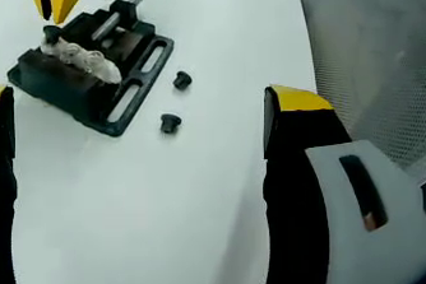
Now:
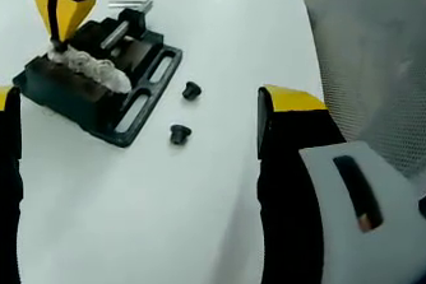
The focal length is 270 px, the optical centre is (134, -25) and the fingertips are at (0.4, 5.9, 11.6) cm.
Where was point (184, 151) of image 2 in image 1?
[175, 141]
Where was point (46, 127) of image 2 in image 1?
[40, 118]
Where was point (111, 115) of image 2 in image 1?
[103, 105]
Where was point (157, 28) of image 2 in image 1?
[148, 19]
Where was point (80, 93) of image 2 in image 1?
[72, 84]
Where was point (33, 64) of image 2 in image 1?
[26, 57]
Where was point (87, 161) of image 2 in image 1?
[79, 151]
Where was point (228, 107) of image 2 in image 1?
[221, 96]
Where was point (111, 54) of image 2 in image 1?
[102, 45]
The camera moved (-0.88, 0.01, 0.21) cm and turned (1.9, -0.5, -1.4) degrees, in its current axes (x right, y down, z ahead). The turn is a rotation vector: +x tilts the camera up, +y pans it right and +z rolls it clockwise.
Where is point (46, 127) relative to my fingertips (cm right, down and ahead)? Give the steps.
Same point in image 1: (40, 118)
Lens distortion: too large to triangulate
Depth ≈ 20.7 cm
Right of the camera ≈ -7.9 cm
Down from the camera ≈ 13.8 cm
From the fingertips = (right, down, depth) − fingertips = (-7.9, 13.8, 20.7) − (0.4, 5.9, 11.6) = (-8.3, 7.9, 9.1) cm
Between the fingers? no
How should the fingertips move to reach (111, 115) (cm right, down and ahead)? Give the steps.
Same point in image 1: (103, 105)
Lens distortion: too large to triangulate
Depth ≈ 21.5 cm
Right of the camera ≈ -2.0 cm
Down from the camera ≈ 12.3 cm
From the fingertips = (right, down, depth) − fingertips = (-2.0, 12.3, 21.5) − (0.4, 5.9, 11.6) = (-2.4, 6.4, 9.9) cm
Between the fingers? no
